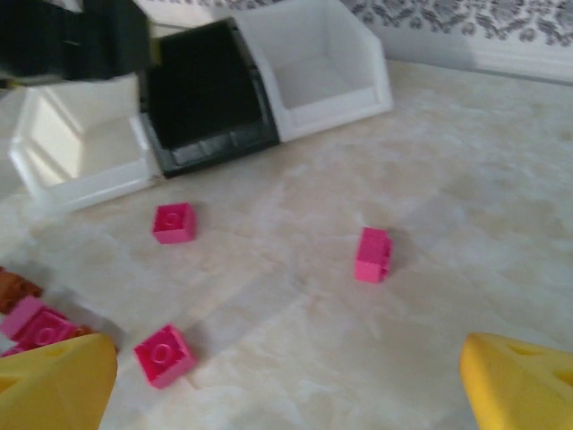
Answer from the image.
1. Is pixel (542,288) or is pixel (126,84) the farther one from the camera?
pixel (126,84)
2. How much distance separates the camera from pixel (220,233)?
33.1 cm
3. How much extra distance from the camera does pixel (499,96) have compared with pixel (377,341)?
13.1 cm
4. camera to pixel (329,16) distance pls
42.2 cm
